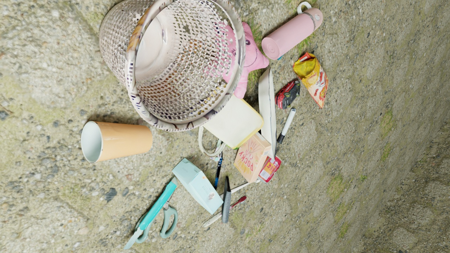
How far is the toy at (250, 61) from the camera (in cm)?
74.7
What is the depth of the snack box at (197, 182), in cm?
86.5
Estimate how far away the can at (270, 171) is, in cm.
106.7
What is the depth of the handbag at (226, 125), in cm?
83.4
